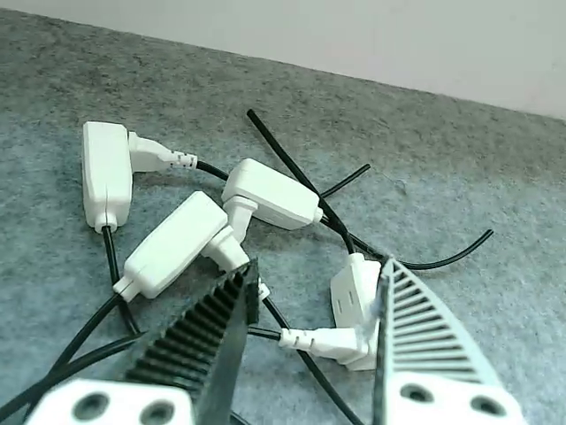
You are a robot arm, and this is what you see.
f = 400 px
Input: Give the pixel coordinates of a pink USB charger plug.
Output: This photo doesn't show any pink USB charger plug.
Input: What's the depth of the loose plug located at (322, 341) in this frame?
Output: 8 in
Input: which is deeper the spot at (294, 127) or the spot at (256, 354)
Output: the spot at (294, 127)
